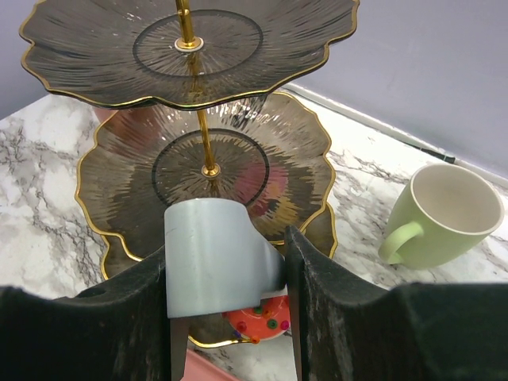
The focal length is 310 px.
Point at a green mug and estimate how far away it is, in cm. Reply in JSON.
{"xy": [447, 209], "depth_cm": 31.9}
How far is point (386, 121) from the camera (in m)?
0.500
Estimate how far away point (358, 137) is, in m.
0.473
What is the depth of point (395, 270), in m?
0.346
